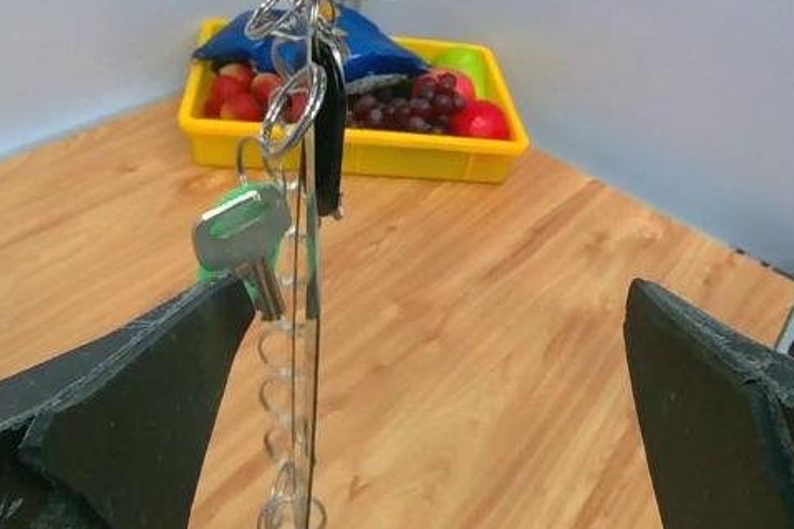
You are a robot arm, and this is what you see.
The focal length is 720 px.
Prompt: Is the silver key leftward or rightward of the gripper?
(A) right
(B) left
Response: B

